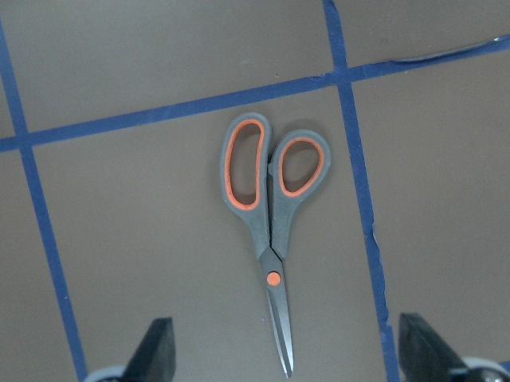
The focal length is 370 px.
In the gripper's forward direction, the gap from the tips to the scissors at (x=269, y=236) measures 11.2 cm.
